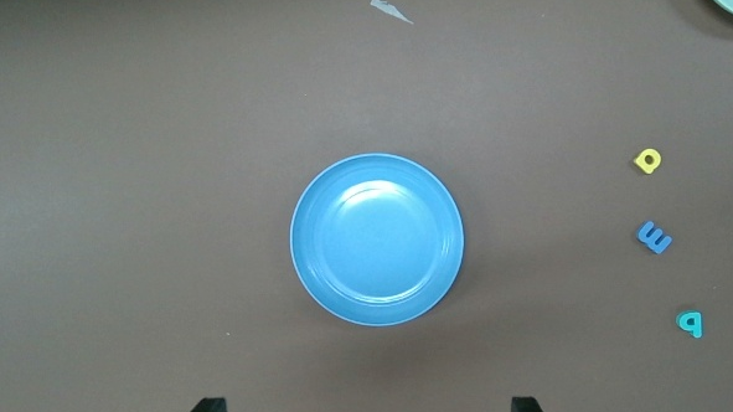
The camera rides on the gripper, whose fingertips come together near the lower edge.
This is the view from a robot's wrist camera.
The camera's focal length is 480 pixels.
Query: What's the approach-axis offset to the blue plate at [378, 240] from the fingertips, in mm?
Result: 402
